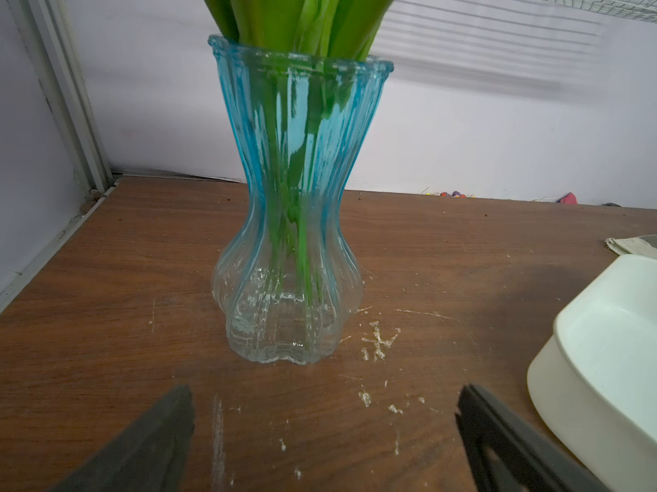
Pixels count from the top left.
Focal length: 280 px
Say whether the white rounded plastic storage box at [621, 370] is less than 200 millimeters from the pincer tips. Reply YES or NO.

NO

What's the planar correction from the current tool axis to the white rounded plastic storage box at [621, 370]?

right by 274 millimeters, down by 124 millimeters

